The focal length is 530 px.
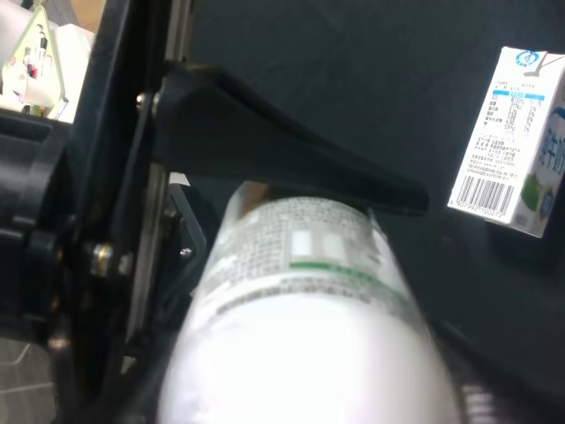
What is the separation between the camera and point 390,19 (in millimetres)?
463

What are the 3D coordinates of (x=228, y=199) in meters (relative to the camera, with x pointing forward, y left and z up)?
(0.552, 0.055, 0.017)

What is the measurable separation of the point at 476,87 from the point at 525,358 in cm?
19.9

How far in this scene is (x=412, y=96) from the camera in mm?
439

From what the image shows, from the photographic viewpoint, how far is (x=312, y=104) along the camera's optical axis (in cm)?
50.0

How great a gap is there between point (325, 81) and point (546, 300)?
0.264m

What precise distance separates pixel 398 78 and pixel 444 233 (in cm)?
13.8

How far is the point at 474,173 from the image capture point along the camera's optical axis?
1.082 ft

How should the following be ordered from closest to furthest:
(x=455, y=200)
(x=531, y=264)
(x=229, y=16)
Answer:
(x=455, y=200) → (x=531, y=264) → (x=229, y=16)

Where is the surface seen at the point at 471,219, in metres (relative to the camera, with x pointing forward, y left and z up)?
(0.396, -0.141, -0.003)

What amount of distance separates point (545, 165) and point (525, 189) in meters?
0.027

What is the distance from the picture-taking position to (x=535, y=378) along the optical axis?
0.355 m

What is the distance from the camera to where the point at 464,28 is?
1.381ft

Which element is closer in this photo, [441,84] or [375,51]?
[441,84]

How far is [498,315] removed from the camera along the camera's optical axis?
14.75 inches

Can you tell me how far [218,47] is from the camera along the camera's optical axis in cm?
59.1

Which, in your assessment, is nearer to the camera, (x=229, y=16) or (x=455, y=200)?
(x=455, y=200)
